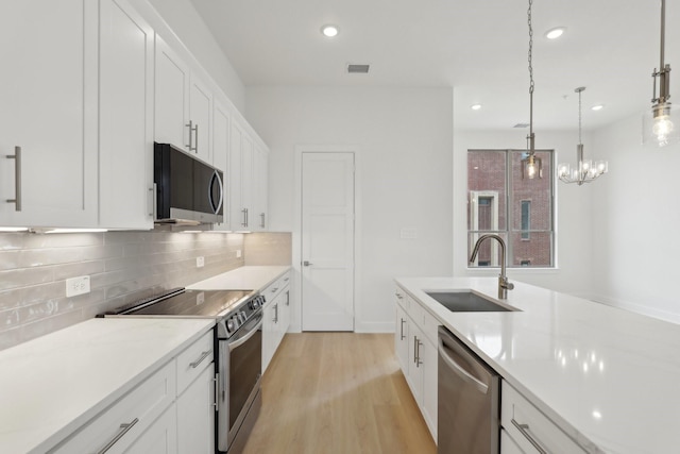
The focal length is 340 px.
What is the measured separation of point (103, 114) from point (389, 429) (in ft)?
7.79

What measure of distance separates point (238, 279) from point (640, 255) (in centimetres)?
602

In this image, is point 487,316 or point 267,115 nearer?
point 487,316

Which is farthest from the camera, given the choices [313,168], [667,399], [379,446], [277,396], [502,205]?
[502,205]

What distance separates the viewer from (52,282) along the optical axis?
4.76ft

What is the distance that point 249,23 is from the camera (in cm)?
305

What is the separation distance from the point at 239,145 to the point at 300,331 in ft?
7.84

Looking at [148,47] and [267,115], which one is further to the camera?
[267,115]

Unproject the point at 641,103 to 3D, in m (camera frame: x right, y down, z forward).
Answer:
(4.29, -1.76, 4.88)

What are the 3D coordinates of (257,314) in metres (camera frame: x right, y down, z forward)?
(-0.56, 0.59, 2.33)

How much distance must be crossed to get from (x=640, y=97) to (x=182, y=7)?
5.65 m

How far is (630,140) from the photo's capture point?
541 cm

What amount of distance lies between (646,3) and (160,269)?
422cm

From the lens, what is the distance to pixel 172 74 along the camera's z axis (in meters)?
1.86

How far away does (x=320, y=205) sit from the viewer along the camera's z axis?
14.1 feet

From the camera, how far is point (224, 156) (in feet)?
8.96

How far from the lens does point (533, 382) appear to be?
3.33ft

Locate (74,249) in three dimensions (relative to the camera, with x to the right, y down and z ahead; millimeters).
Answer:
(-1221, 103, 1577)

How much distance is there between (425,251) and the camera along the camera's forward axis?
14.3ft

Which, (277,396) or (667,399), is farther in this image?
(277,396)

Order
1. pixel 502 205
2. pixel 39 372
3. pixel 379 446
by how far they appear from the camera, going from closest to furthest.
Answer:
pixel 39 372 → pixel 379 446 → pixel 502 205

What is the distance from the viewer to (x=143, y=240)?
2137 mm

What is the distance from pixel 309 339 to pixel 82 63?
3.45 metres
